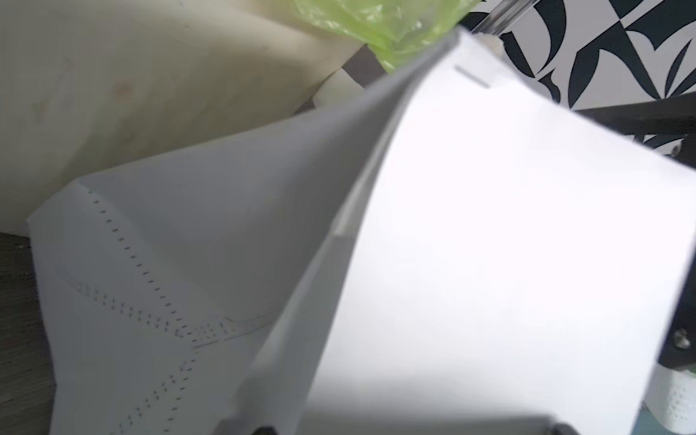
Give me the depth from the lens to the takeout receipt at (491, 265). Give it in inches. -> About 3.0 in from the camera.
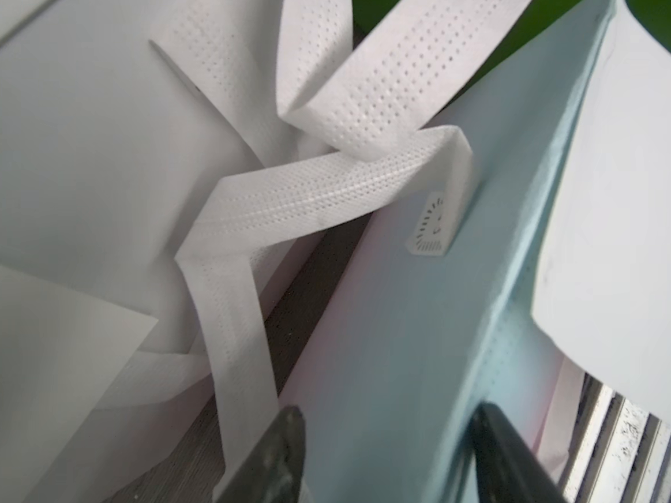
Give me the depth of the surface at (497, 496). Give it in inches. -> About 3.0 in from the camera.
